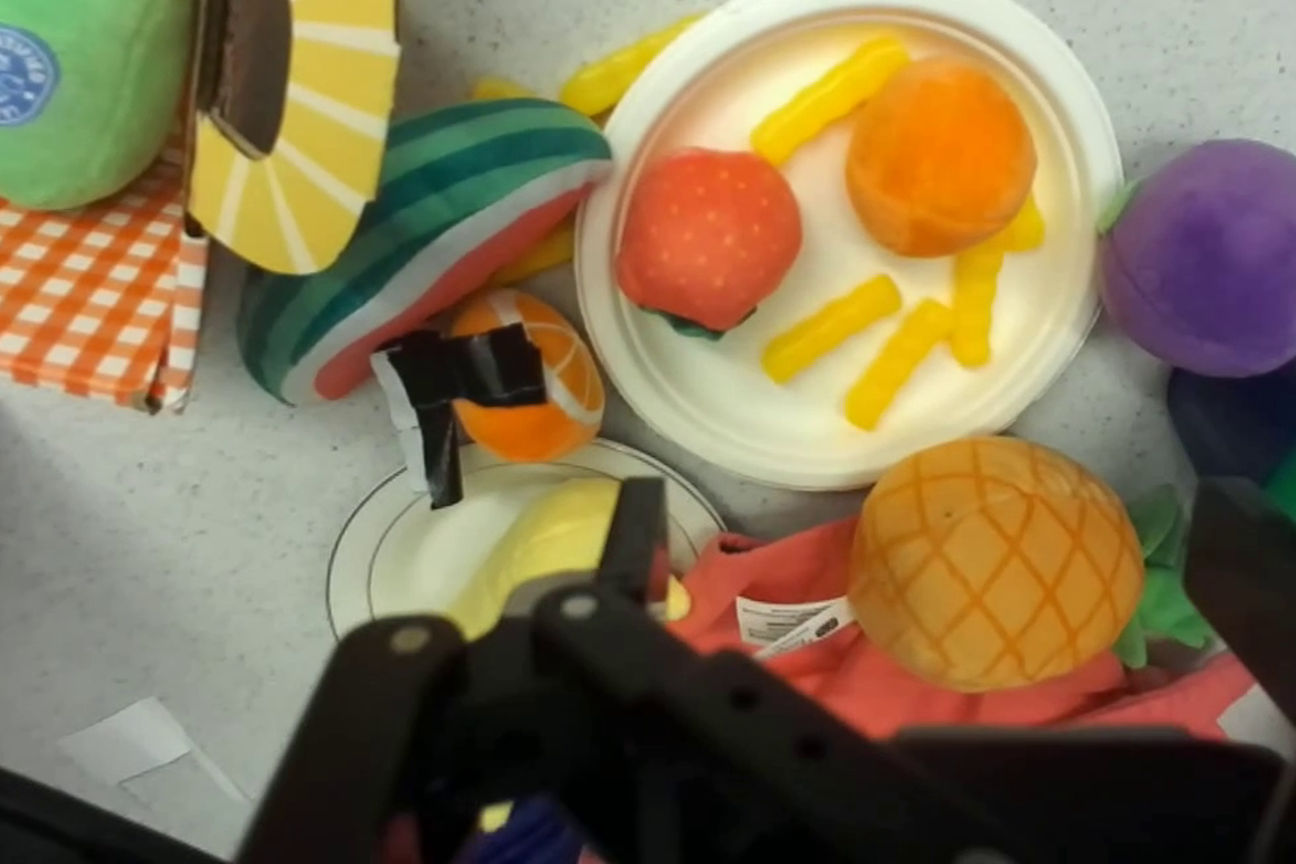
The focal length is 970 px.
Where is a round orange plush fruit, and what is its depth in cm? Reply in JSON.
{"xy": [941, 156], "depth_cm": 25.9}
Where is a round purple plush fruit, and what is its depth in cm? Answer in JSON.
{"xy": [1227, 256], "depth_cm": 26.8}
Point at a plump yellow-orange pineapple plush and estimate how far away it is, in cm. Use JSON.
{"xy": [1002, 560], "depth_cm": 29.7}
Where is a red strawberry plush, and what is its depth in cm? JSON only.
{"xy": [710, 238], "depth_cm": 27.2}
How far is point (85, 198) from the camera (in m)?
0.24
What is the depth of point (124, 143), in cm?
23.8
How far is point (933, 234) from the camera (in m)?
0.27
